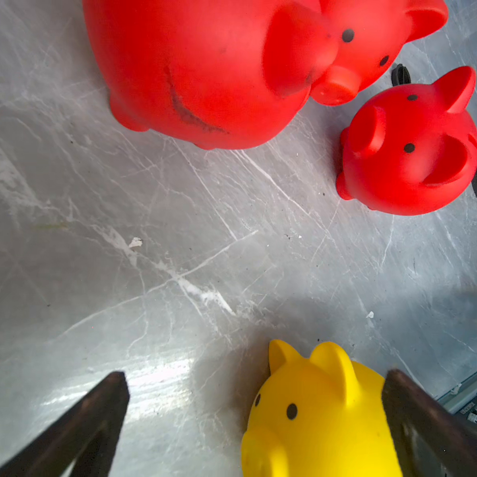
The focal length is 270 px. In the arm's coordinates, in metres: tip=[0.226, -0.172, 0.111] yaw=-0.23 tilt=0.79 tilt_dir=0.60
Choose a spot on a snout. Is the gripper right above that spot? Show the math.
Snout: pixel (336, 88)
Going straight down, the gripper lands at: (173, 327)
Gap right in the image ≈ 0.093 m
Gap up in the image ≈ 0.156 m
Image right, in the arm's axes = (cos(yaw), sin(yaw)) = (cos(-0.23), sin(-0.23)) = (0.974, -0.228)
Image up, in the arm's axes = (-sin(yaw), cos(yaw)) = (0.228, 0.974)
Move = gap right × image right + gap up × image up = 0.093 × (0.974, -0.228) + 0.156 × (0.228, 0.974) = (0.126, 0.131) m
New position = tip + move = (0.226, -0.172) + (0.126, 0.131) = (0.352, -0.041) m
Distance to move = √(0.126² + 0.131²) = 0.182 m
Lined up (within 0.02 m)? 0.182 ≥ 0.02, so no
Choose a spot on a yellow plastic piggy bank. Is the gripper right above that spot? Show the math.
Yellow plastic piggy bank: pixel (317, 426)
Going straight down, the gripper lands at: (173, 327)
Gap right in the image ≈ 0.056 m
Gap up in the image ≈ -0.041 m
Image right, in the arm's axes = (cos(yaw), sin(yaw)) = (cos(-0.23), sin(-0.23)) = (0.974, -0.228)
Image up, in the arm's axes = (-sin(yaw), cos(yaw)) = (0.228, 0.974)
Move = gap right × image right + gap up × image up = 0.056 × (0.974, -0.228) + (-0.041) × (0.228, 0.974) = (0.045, -0.053) m
New position = tip + move = (0.226, -0.172) + (0.045, -0.053) = (0.271, -0.225) m
Distance to move = √(0.045² + (-0.053)²) = 0.070 m
Lined up (within 0.02 m)? 0.070 ≥ 0.02, so no
